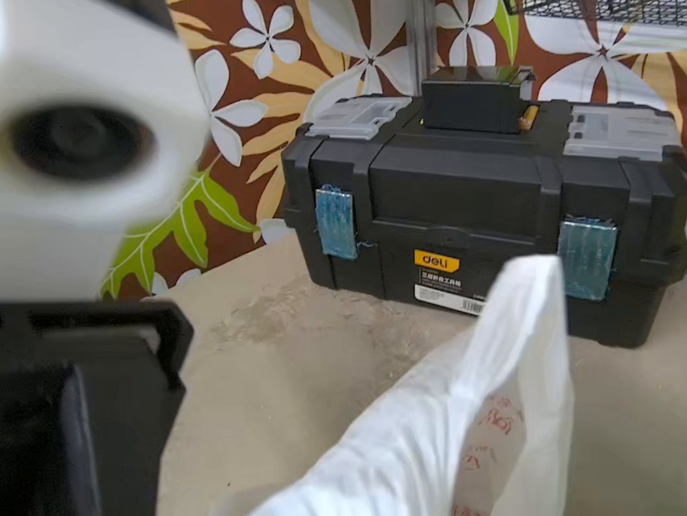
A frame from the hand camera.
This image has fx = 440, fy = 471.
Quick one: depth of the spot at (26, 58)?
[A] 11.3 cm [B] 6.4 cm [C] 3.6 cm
B
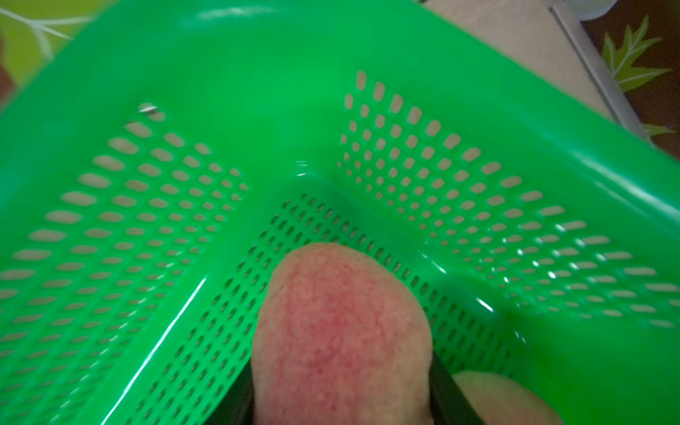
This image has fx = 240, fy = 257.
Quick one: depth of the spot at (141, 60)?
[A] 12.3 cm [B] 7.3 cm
B
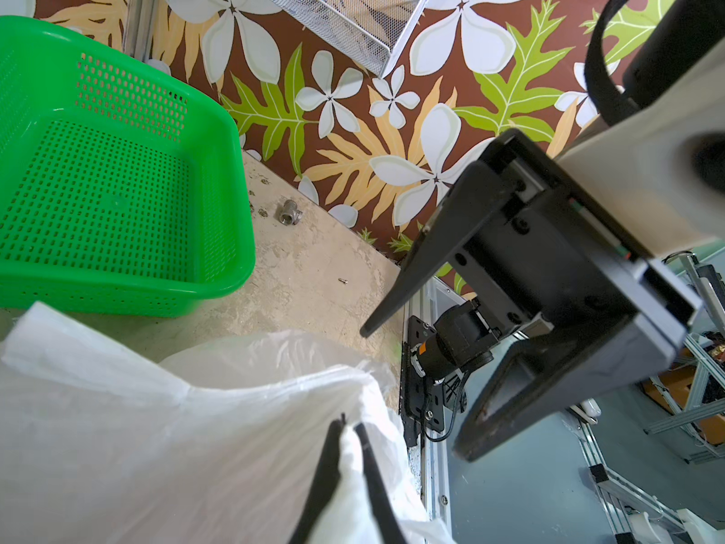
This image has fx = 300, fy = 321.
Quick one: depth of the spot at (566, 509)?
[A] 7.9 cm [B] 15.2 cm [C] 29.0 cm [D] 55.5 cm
D
